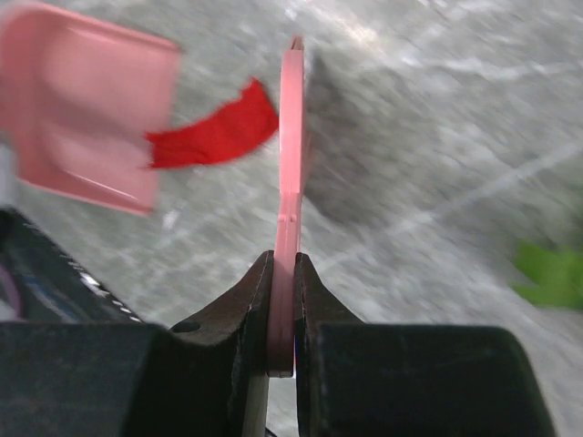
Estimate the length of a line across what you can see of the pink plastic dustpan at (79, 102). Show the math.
Actual size ≈ 14.9 cm
Edge pixels: (63, 194), (94, 19)
Size in the image = √((94 − 63)² + (194 − 19)²) = 178 px
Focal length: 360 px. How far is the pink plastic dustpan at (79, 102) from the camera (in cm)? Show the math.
Depth = focal length × actual size ÷ size in the image = 360 × 14.9 ÷ 178 = 30.1 cm
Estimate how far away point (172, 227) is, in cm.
32.0
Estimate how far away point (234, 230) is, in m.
0.302
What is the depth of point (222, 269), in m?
0.315
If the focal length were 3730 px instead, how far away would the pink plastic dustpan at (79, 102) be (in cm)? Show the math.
Depth = focal length × actual size ÷ size in the image = 3730 × 14.9 ÷ 178 = 312.2 cm
